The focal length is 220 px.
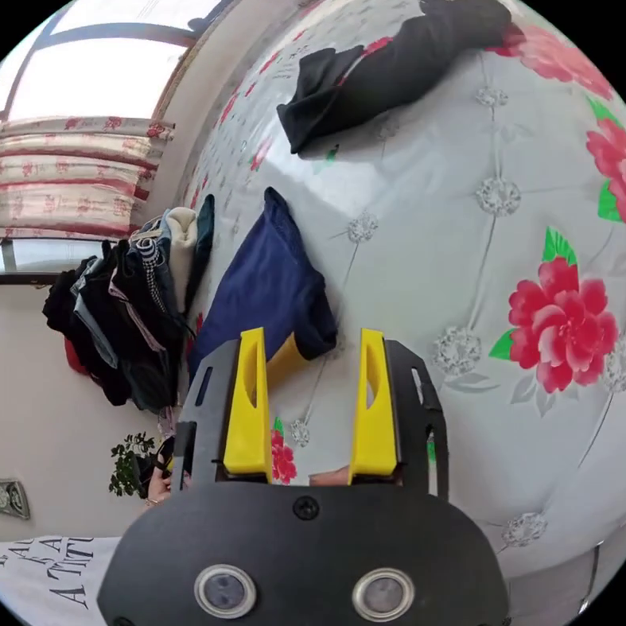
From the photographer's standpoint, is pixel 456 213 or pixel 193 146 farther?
pixel 193 146

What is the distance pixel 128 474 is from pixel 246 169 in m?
1.855

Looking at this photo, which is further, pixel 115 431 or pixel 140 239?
pixel 115 431

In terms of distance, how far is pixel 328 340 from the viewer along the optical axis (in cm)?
24.4

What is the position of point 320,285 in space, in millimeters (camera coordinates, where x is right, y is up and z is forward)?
(8, 31, 249)

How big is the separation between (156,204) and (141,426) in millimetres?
2035

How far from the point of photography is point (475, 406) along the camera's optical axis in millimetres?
140

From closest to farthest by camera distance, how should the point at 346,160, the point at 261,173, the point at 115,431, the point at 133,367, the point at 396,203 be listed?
the point at 396,203 < the point at 346,160 < the point at 261,173 < the point at 133,367 < the point at 115,431

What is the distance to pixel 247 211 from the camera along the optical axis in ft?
1.582

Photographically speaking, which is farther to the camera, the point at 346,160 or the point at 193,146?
the point at 193,146

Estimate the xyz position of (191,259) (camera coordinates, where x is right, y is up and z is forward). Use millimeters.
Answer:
(-421, 194, 700)

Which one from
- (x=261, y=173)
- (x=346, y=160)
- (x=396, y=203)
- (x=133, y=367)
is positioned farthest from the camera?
(x=133, y=367)

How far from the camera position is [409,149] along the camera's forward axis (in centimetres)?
20.1

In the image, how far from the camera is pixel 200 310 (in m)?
0.702

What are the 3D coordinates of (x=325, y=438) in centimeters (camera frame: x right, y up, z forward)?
(1.7, -14.8, 24.0)

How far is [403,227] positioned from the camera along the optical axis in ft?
0.673

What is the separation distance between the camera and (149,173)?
1364 mm

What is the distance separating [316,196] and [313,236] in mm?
65

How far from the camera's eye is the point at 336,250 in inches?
10.47

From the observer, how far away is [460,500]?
0.396ft

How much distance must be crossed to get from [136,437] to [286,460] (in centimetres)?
154.4

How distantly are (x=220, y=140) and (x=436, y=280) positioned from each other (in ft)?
4.174

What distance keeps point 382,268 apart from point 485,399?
0.495ft
